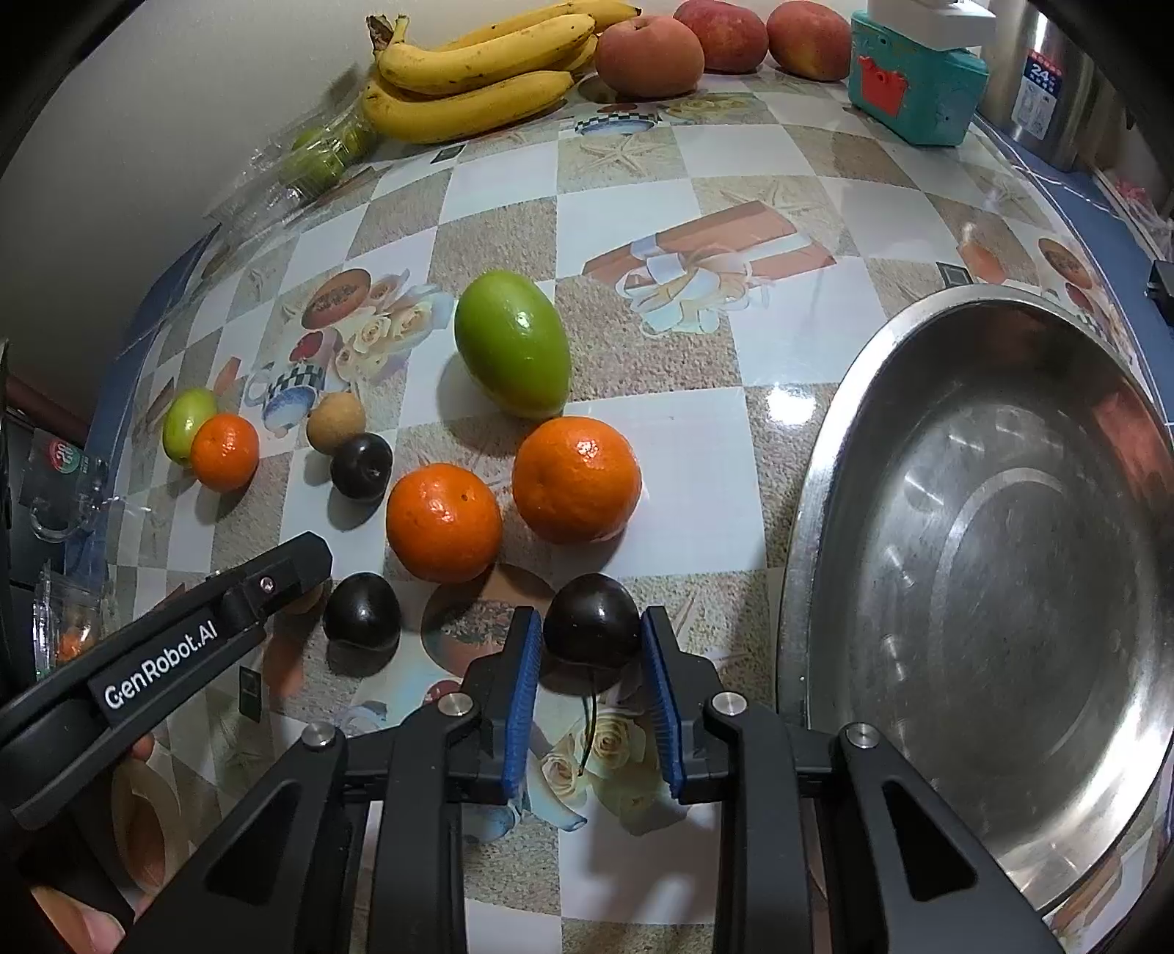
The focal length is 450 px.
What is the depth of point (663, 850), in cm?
11.0
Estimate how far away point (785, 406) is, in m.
0.139
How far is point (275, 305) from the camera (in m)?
0.227
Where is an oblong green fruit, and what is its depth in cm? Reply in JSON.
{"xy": [511, 339], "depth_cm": 13.1}
